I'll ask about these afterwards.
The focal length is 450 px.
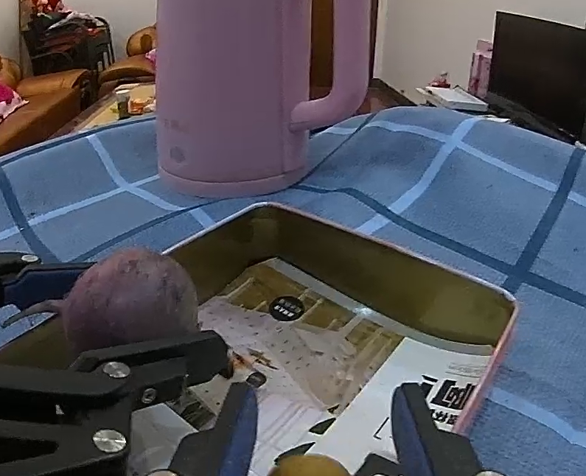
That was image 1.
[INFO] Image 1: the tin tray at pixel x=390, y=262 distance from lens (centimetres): 22.1
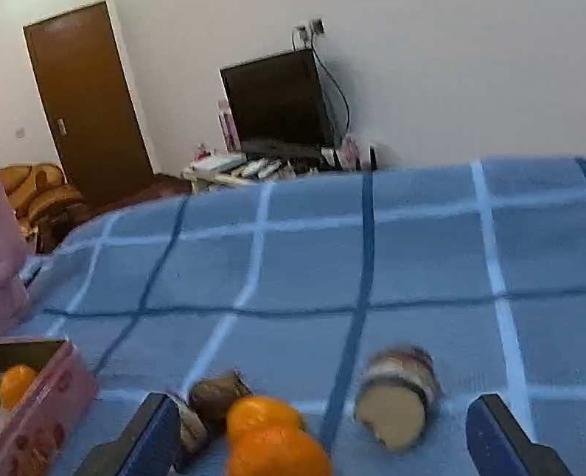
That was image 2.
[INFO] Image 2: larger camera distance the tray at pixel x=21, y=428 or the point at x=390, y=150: point at x=390, y=150
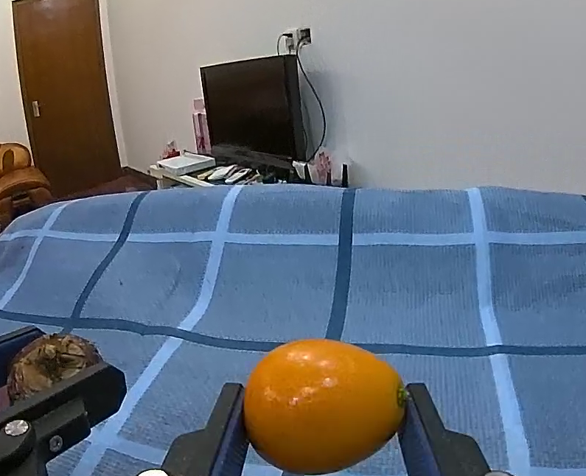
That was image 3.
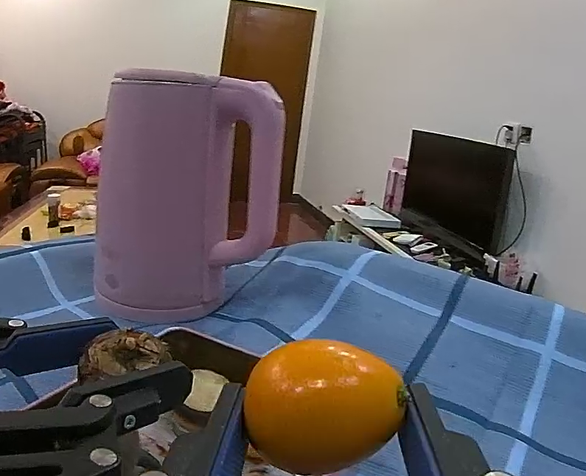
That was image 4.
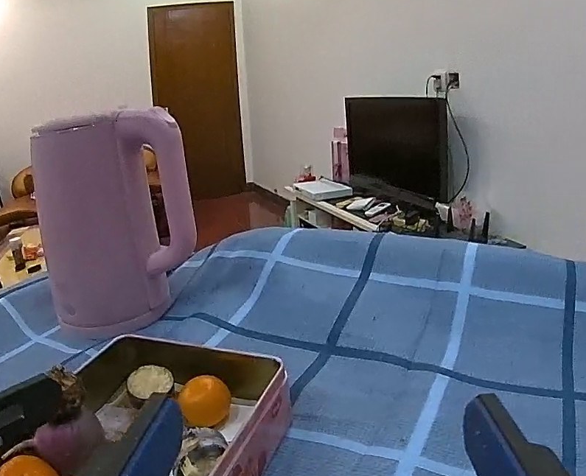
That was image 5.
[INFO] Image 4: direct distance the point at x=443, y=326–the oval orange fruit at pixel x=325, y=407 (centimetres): 32.9
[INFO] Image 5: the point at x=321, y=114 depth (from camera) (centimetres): 299.8
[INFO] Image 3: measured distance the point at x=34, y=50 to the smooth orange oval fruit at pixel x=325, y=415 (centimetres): 464.4
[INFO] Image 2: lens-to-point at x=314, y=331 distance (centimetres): 32.8
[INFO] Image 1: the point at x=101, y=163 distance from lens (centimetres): 41.0
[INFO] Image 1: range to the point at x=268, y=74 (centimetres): 33.4
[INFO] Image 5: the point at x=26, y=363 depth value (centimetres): 39.4
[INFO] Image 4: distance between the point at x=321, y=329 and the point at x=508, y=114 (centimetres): 180.4
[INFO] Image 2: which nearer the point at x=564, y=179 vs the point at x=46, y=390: point at x=46, y=390
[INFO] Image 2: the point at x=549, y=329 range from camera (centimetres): 25.8
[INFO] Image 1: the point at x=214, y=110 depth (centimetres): 34.0
